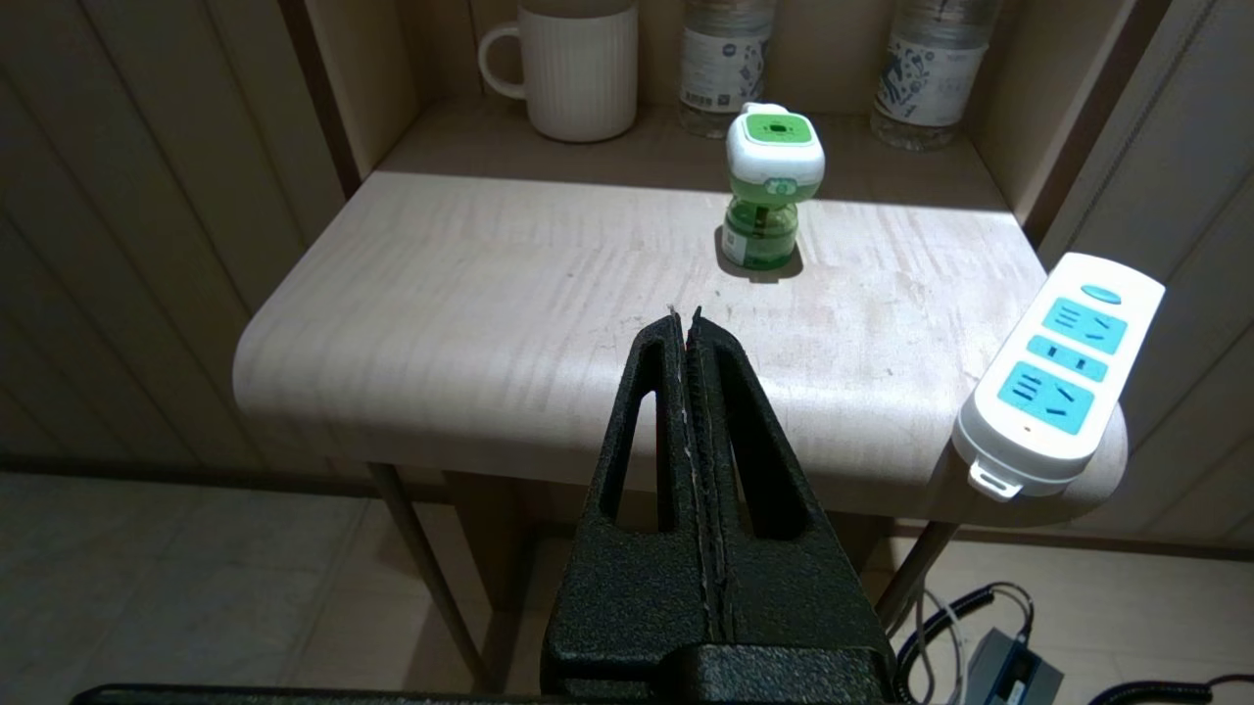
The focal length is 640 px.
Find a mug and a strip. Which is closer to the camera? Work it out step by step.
Mug: pixel (573, 63), depth: about 47.1 cm
Strip: pixel (1058, 372), depth: about 28.9 cm
Depths: 28.9 < 47.1
Closer to the camera: strip
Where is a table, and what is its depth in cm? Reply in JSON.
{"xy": [410, 323], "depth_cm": 36.1}
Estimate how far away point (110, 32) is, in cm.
59.8
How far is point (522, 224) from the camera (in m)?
0.432
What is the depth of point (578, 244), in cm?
41.6
